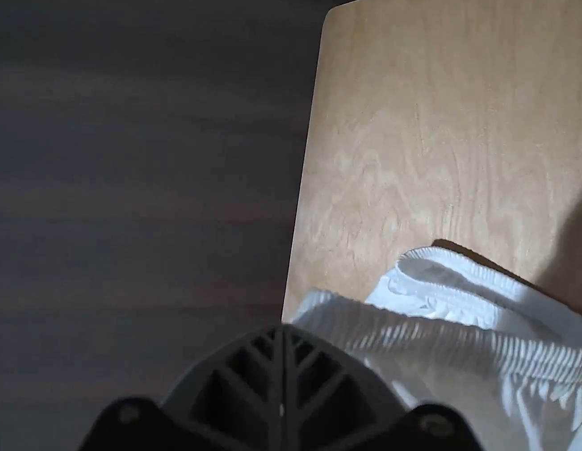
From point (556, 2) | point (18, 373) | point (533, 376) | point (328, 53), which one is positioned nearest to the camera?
point (533, 376)

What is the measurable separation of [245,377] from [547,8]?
0.241m

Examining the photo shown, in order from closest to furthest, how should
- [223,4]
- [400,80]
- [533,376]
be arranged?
[533,376] → [400,80] → [223,4]

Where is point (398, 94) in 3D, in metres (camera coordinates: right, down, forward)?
(0.084, -0.101, 0.334)

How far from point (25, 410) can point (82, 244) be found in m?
0.459

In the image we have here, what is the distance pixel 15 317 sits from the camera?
90.7cm

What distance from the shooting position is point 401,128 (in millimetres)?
329

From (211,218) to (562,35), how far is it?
0.870 metres

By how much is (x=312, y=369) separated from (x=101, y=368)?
1.081m

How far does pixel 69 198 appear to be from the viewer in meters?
0.875

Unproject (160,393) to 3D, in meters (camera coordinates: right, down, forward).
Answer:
(-0.338, 0.438, 1.108)

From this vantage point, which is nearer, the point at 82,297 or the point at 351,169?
the point at 351,169

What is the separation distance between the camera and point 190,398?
0.082m

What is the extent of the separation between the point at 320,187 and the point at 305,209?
0.133 feet

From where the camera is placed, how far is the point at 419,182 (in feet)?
1.024

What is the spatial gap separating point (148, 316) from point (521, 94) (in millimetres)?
969

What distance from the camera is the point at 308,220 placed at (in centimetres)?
47.4

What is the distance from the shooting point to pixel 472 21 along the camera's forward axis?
263 millimetres

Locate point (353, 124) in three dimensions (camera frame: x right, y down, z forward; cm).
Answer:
(5.7, -9.2, 39.3)

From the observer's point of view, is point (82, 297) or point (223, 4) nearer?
point (223, 4)

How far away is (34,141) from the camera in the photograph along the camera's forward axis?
2.669ft

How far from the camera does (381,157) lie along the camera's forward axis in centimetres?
35.5
